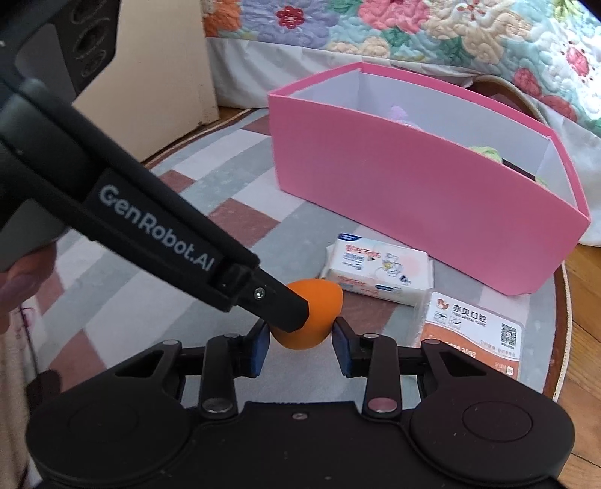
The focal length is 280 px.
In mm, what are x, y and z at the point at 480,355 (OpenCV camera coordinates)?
(117, 61, 145)

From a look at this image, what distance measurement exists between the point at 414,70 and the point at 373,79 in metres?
0.100

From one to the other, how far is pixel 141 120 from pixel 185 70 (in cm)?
10.9

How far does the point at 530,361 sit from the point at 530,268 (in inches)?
3.12

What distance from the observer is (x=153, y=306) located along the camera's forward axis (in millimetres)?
213

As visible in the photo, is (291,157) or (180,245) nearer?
(180,245)

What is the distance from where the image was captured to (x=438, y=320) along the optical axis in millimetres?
164

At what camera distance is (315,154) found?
0.236 metres

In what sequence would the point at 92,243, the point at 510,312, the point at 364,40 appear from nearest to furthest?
the point at 510,312 → the point at 92,243 → the point at 364,40

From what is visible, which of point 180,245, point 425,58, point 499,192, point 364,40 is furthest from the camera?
point 364,40

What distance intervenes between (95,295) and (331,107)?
0.273m

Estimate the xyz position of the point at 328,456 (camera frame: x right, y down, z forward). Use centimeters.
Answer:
(0.5, 3.6, 4.3)

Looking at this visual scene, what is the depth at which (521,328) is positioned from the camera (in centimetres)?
15.2

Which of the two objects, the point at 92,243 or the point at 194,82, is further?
the point at 194,82

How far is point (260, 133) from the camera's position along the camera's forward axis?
39.9cm

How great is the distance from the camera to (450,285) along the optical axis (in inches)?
8.58

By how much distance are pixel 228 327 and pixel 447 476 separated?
18.8 centimetres

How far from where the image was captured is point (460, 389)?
0.183ft

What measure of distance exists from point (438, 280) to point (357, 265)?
0.080m

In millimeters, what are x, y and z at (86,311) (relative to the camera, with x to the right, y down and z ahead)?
(-204, 48, 209)

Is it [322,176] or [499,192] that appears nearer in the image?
[499,192]

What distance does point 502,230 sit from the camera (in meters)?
0.170

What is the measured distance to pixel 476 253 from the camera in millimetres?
200
